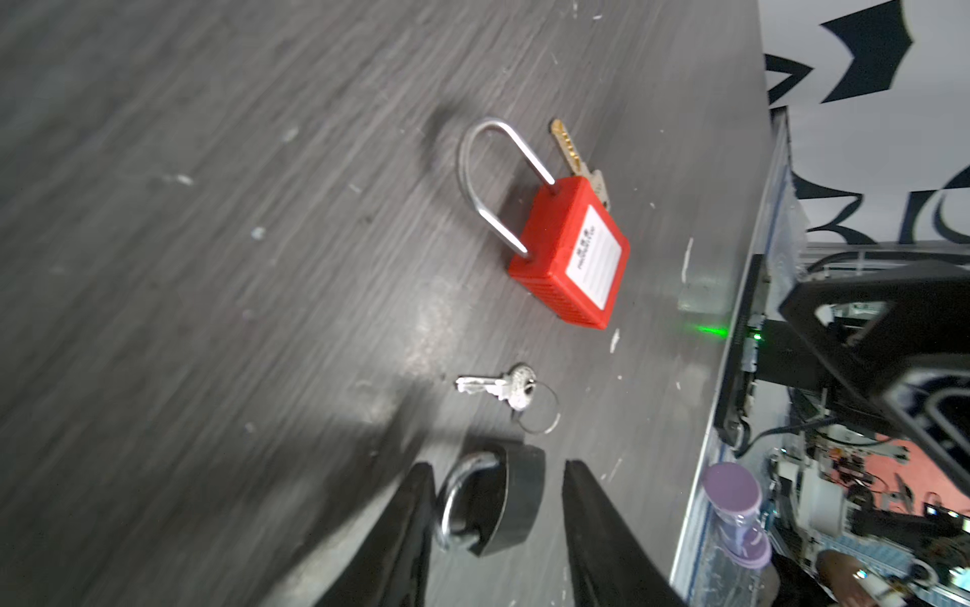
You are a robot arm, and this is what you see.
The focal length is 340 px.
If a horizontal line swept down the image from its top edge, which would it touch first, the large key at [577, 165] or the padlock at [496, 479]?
the large key

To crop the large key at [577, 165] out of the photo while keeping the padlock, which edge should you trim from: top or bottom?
top

